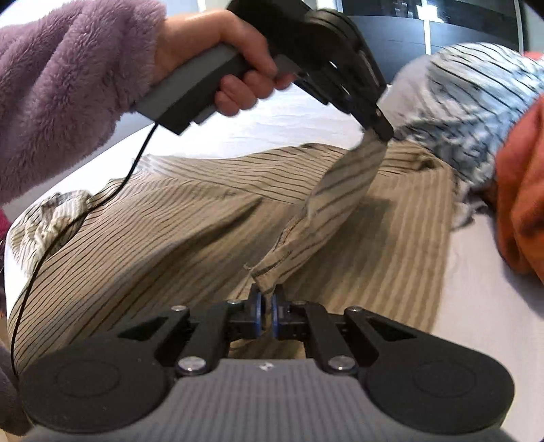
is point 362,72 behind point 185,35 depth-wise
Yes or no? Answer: yes
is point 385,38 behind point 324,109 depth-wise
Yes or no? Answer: yes
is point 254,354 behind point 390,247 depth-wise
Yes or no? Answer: no
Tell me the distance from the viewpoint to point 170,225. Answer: The camera is 32.9 centimetres from point 170,225.
